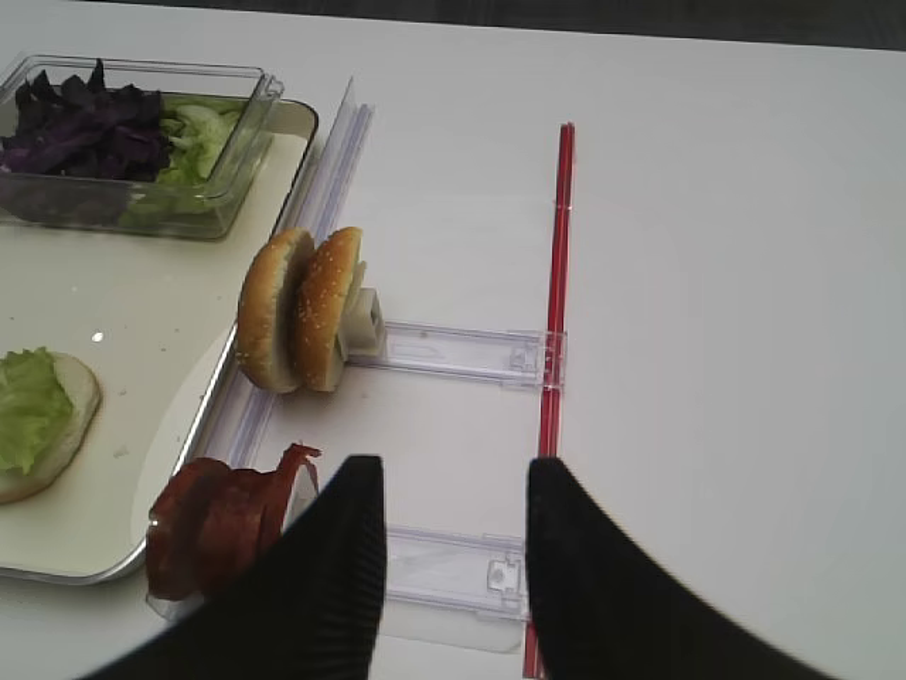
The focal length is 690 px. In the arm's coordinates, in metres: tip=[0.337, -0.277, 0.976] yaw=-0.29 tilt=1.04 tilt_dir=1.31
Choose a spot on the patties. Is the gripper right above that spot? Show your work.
Patties: pixel (218, 524)
Going straight down, the gripper lands: below the image
Offset right in the image ~ -0.106 m
Offset up in the image ~ 0.064 m
Image right, in the arm's axes = (cos(yaw), sin(yaw)) = (cos(-0.29), sin(-0.29)) = (0.958, -0.286)
Image up, in the arm's axes = (-sin(yaw), cos(yaw)) = (0.286, 0.958)
Move = offset right * image right + offset up * image up = -0.106 * (0.958, -0.286) + 0.064 * (0.286, 0.958) = (-0.083, 0.092) m
Goal = tip + move = (0.337, -0.277) + (-0.083, 0.092) = (0.254, -0.185) m
Length of the move = sqrt((-0.083)**2 + 0.092**2) = 0.124 m
Lined up (within 0.02 m)? 0.124 >= 0.02, so no
